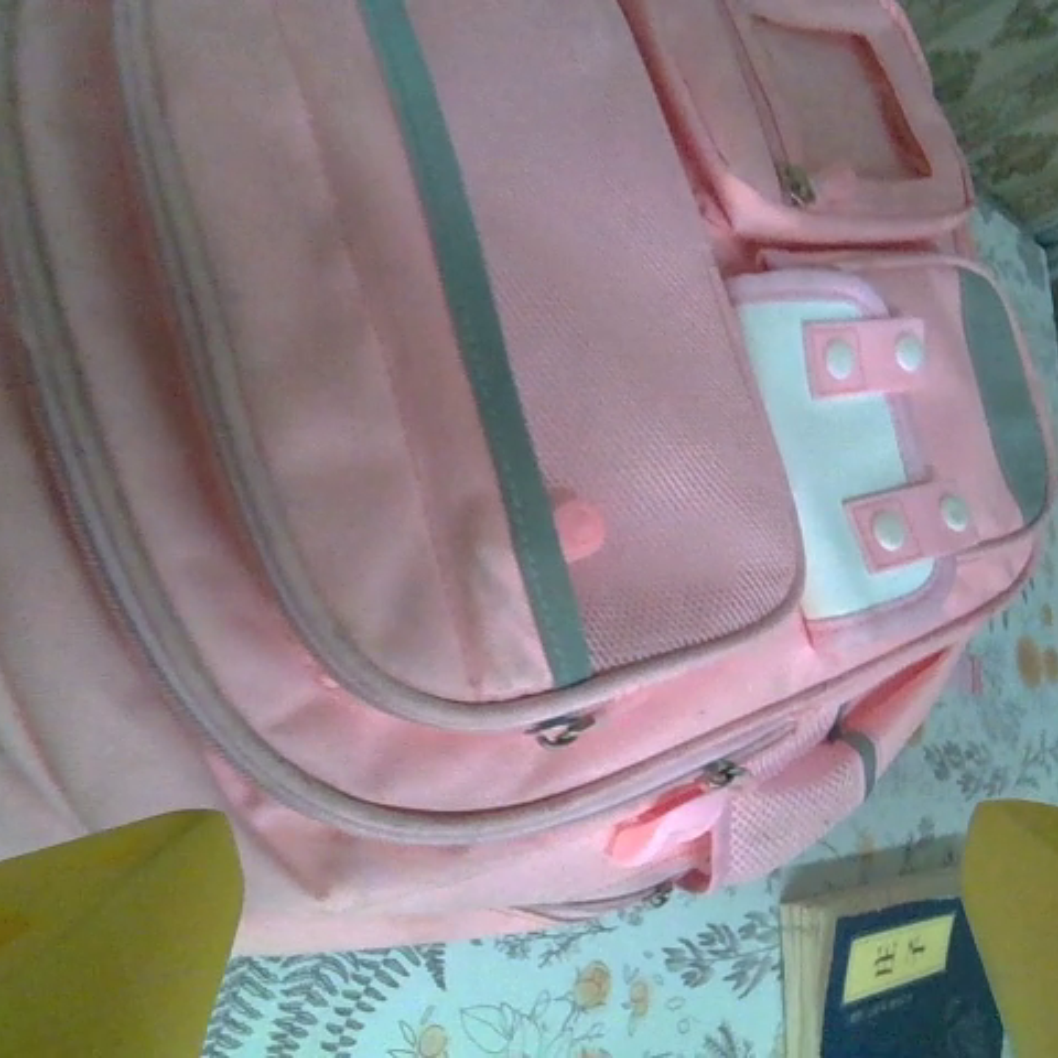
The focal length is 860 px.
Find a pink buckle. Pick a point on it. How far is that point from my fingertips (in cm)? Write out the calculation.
Where the fingertips would meet: at (601, 844), depth ≈ 9.4 cm
Pink buckle: at (854, 353), depth ≈ 28.5 cm
Ahead = object depth - fingertip depth = 28.5 - 9.4 = 19.1 cm
Right of the fingertips ≈ 8.8 cm
Down from the fingertips ≈ -9.3 cm
Straight-line distance = √(ahead² + right² + down²) = √(19.1² + 8.8² + (-9.3)²) = 23.0 cm
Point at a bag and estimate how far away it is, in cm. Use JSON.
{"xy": [468, 450], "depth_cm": 18.9}
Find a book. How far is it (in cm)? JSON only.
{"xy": [882, 970], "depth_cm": 42.3}
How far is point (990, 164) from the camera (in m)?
0.757
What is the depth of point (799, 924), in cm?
41.2
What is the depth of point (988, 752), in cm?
57.7
